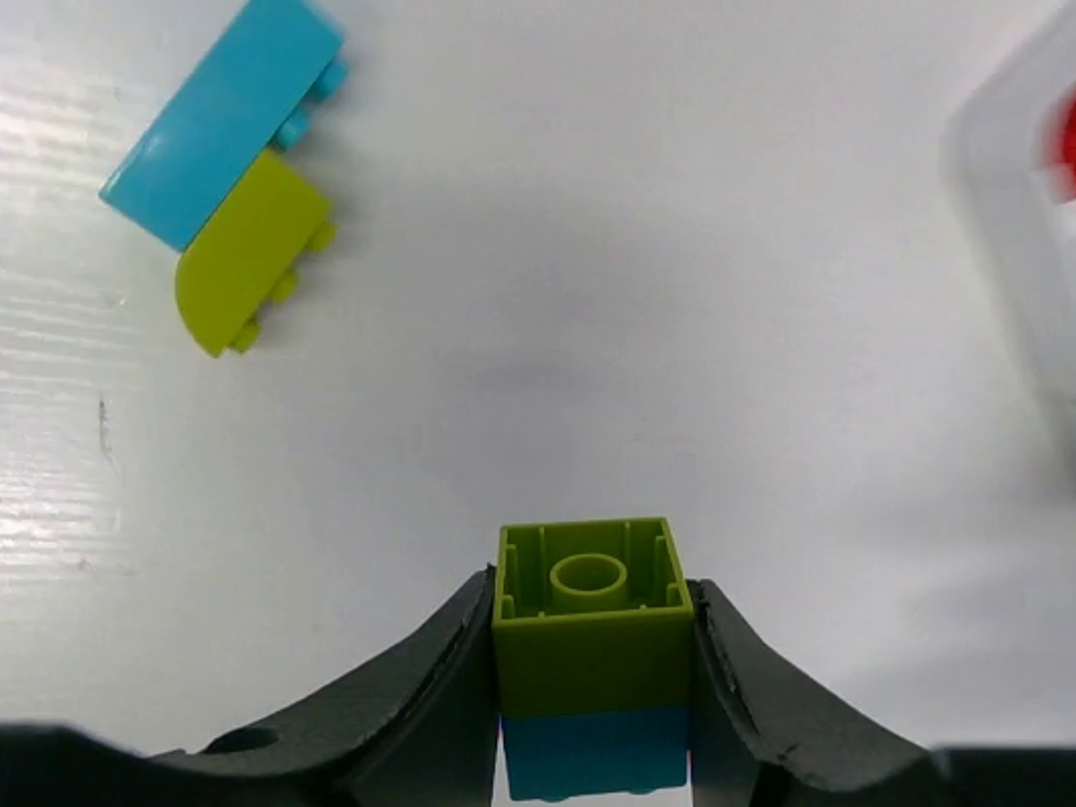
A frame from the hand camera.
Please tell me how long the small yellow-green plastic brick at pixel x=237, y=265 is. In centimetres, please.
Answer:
4.5 cm.
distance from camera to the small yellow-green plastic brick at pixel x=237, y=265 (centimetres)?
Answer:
18.9 cm.
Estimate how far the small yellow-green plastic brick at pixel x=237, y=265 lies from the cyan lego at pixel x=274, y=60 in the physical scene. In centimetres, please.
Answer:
4.7 cm.
